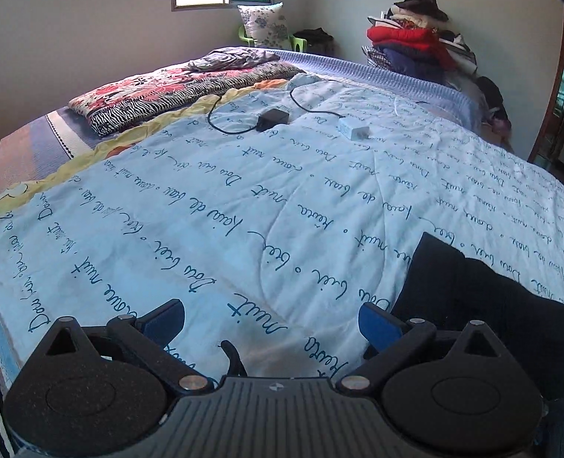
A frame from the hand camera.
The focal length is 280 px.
Q: Looking at this photo, what's the depth of the white adapter at (353, 131), in cm? Leave out the unit.
A: 45.0
Q: Distance from the black charger at (273, 119) to the white adapter at (353, 131), in cm? Leave out the unit.
A: 15.8
Q: How much further away from here is the black charger at (273, 119) than the black pants at (483, 292), in cm? Leave out the unit.
A: 29.6
Q: What is the distance between the camera and the spot at pixel (265, 270), in cm? Leave out the unit.
A: 23.1
Q: Give me the range from the camera to the folded patterned blanket at (182, 89). Report lengths in cm. Leave out the unit.
A: 76.5
Q: Depth estimate for the spot at pixel (64, 181), please. Report lengths in cm. Leave out the unit.
A: 35.3
Q: What depth would a depth sensor at the camera report for the spot at pixel (65, 268), in cm? Leave out the unit.
A: 20.6
